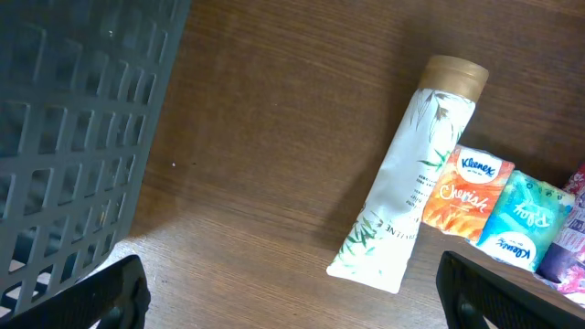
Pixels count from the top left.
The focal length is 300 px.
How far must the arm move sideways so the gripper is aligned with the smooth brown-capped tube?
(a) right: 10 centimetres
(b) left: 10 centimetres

(a)

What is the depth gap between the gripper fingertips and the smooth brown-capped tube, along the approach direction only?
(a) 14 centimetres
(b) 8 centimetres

(a)

